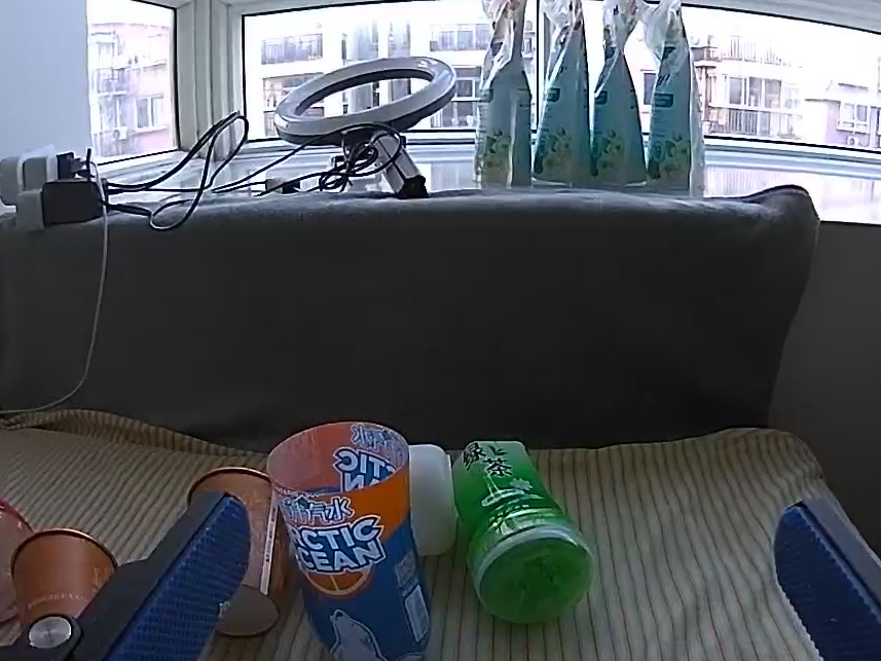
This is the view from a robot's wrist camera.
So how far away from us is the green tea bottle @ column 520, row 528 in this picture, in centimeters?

31.8 centimeters

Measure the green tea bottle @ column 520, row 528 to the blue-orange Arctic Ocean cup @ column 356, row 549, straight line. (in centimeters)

9.4 centimeters

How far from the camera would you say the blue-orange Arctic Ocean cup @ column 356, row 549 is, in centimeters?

25.9 centimeters

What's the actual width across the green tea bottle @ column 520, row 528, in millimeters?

61 millimeters

